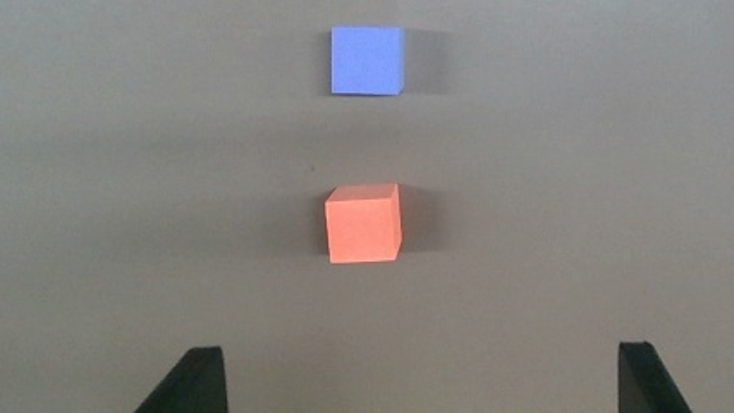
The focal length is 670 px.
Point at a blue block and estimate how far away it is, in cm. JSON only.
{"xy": [368, 54], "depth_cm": 59.8}
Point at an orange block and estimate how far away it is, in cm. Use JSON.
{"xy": [361, 212], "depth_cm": 62.4}
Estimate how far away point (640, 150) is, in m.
0.67
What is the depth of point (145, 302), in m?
0.70
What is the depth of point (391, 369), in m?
0.71
